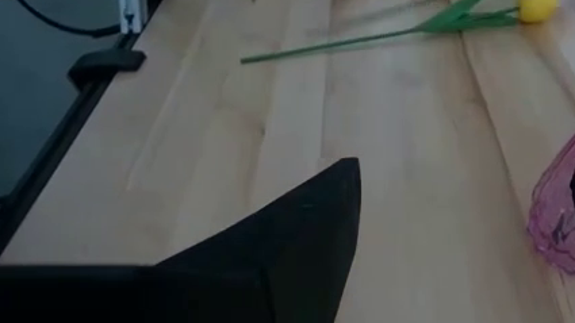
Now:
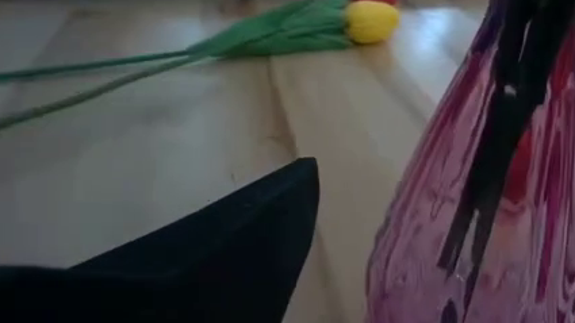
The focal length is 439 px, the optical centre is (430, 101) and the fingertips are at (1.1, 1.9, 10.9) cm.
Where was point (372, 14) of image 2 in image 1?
[535, 2]
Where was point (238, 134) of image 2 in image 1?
[452, 95]
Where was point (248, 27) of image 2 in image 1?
[447, 11]
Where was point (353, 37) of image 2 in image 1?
[520, 18]
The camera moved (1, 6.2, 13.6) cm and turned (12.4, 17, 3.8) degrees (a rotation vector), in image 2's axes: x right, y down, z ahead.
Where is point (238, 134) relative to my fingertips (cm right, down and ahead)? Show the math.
In image 1: (452, 95)
Lens distortion: small
With the camera's turn undone = (452, 95) rotated by (-12.4, -17, -3.8) degrees = (321, 196)
Parallax in x = 321 − 238 = 83 px
Pixels from centre = 321 − 430 = -109 px
Depth = (focal length × move right − pixels from centre × move ahead) / parallax = (439 × 1 − (-109) × 13.6) / 83 = (439 − (-1482.4)) / 83 = 1921.4 / 83 = 23.1 cm
Right of the camera = (x − centre x) × depth / focal length = (238 − 430) × 23.1 / 439 = -10.1 cm
Down from the camera = (y − centre y) × depth / focal length = (134 − 101) × 23.1 / 439 = 1.7 cm
From the fingertips = (right, down, depth) − fingertips = (-10.1, 1.7, 23.1) − (1.1, 1.9, 10.9) = (-11.2, -0.2, 12.2) cm
If I closed now, would that point be between the fingertips? no
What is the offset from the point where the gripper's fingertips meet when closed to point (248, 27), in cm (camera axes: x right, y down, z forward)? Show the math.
In image 1: (447, 11)
Lens distortion: small
With the camera's turn undone = (447, 11) rotated by (-12.4, -17, -3.8) degrees = (312, 110)
Parallax in y = 110 − 27 = 83 px
Pixels from centre = 110 − 101 = 9 px
Depth = (focal length × move down − pixels from centre × move ahead) / parallax = (439 × 6.2 − 9 × 13.6) / 83 = (2721.8 − 122.4) / 83 = 2599.4 / 83 = 31.3 cm
Right of the camera = (x − centre x) × depth / focal length = (248 − 430) × 31.3 / 439 = -13.0 cm
Down from the camera = (y − centre y) × depth / focal length = (27 − 101) × 31.3 / 439 = -5.3 cm
From the fingertips = (right, down, depth) − fingertips = (-13.0, -5.3, 31.3) − (1.1, 1.9, 10.9) = (-14.1, -7.2, 20.4) cm
If I closed now, would that point be between the fingertips? no
